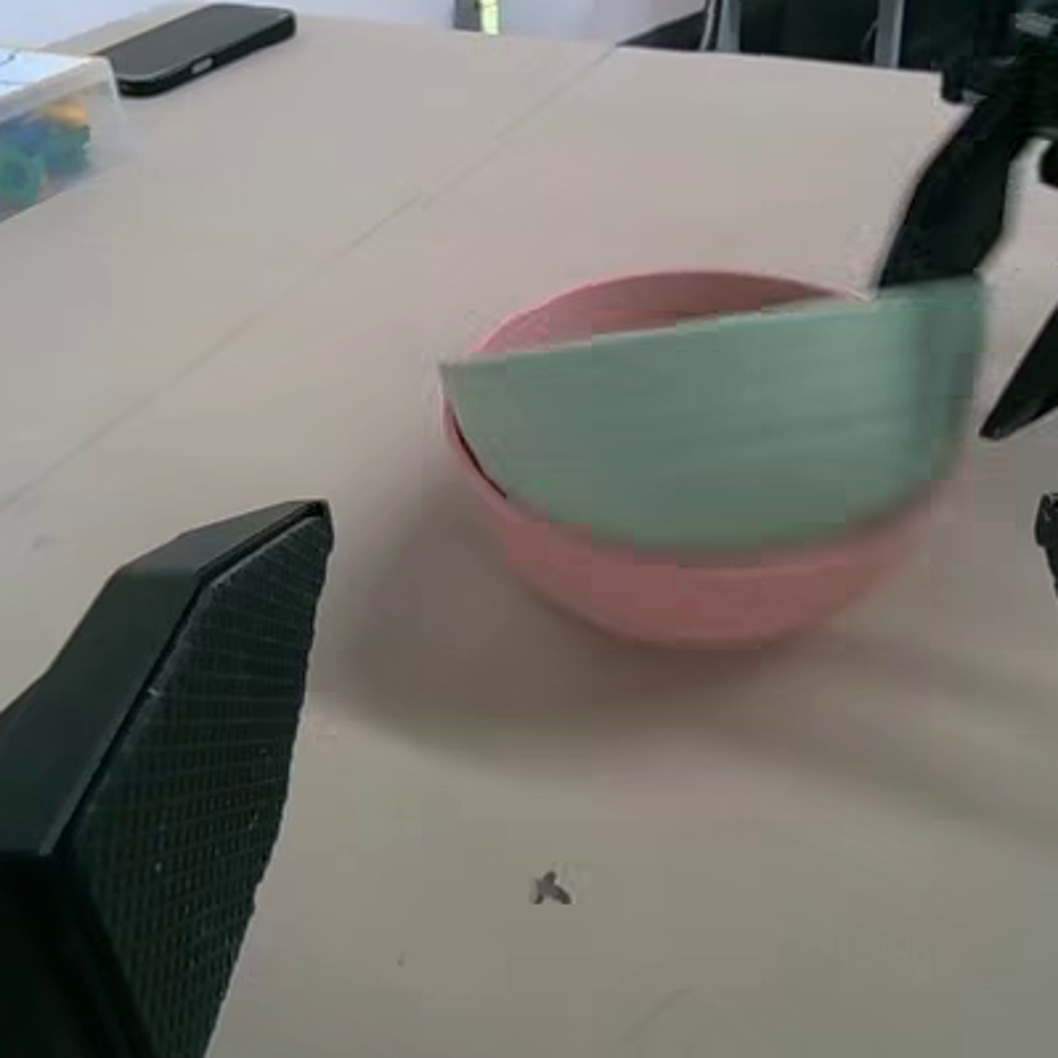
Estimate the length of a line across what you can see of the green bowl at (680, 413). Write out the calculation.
Actual span: about 11.6 cm
Endpoints: (454, 413), (966, 413)
Span in pixels = 966 - 454 = 512 px
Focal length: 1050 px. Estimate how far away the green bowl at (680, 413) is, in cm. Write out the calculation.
Depth = focal length * actual span / span in pixels = 1050 * 11.6 / 512 = 23.8 cm
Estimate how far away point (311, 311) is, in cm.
43.6
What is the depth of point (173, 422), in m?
0.372
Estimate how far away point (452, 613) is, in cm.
28.7
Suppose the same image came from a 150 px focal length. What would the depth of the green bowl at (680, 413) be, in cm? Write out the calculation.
Depth = focal length * actual span / span in pixels = 150 * 11.6 / 512 = 3.4 cm
